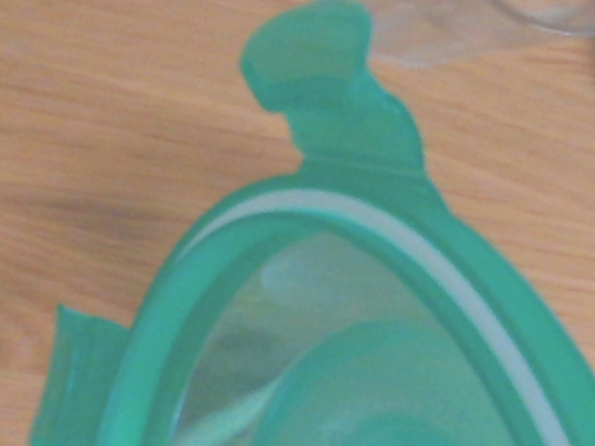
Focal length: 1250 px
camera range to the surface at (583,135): 0.490 m
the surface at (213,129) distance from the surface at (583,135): 0.149 m
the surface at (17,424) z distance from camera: 0.428 m
